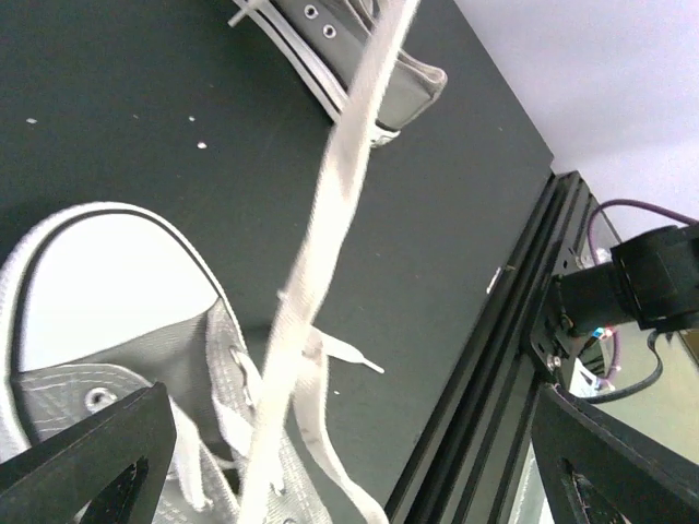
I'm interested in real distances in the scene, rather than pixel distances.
Judging from the image, how far is pixel 233,133 from pixel 306,176? They're about 55 millimetres apart.
How far would I have to move to get from pixel 173,263 to pixel 473,262 in a straight line? I get 285 millimetres.
Given 400 millimetres, is pixel 96,154 nearer the camera than that? Yep.
Pixel 679,259 and pixel 498,234: which of them is farther from the lens? Pixel 498,234 is more distant.
Need depth of pixel 233,133 from the camera. It's 264 millimetres away.
